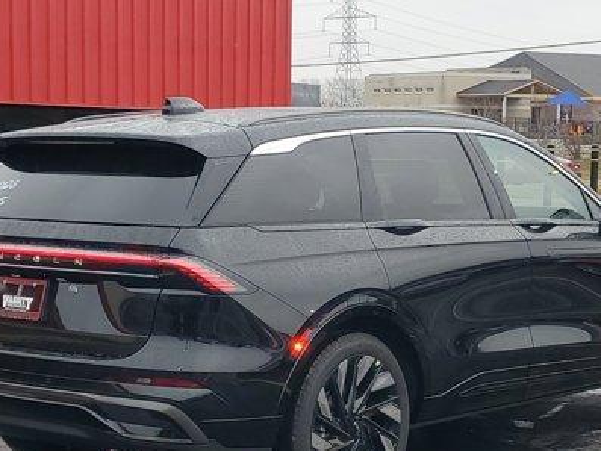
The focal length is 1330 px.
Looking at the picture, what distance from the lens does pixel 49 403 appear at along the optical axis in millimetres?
5303

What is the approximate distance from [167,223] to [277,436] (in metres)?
0.99

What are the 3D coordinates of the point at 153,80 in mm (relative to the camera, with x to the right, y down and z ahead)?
(-2275, -2237, 20710)

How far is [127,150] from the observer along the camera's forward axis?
5572 millimetres

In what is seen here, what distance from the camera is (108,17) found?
19779 millimetres

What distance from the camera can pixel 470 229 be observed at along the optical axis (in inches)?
255

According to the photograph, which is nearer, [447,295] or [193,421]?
[193,421]

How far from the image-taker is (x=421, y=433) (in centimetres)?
762

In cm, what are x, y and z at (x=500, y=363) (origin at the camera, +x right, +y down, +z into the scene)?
(98, 68, 649)

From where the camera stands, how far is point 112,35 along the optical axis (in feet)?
65.3

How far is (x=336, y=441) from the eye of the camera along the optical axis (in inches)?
223

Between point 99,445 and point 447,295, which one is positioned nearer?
point 99,445

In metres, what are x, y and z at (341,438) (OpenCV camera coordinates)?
(0.18, 0.91, 5.67)

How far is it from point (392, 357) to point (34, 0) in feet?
46.2

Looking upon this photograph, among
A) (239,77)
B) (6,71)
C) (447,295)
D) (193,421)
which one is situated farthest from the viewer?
(239,77)

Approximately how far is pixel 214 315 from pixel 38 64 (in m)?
14.5

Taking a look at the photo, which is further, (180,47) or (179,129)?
(180,47)

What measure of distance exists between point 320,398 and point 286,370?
282mm

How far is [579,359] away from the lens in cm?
703

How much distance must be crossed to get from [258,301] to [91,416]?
2.61 feet

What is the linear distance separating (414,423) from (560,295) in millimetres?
1262

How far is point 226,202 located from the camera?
544 centimetres

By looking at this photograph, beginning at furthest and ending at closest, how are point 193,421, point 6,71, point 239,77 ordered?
point 239,77
point 6,71
point 193,421
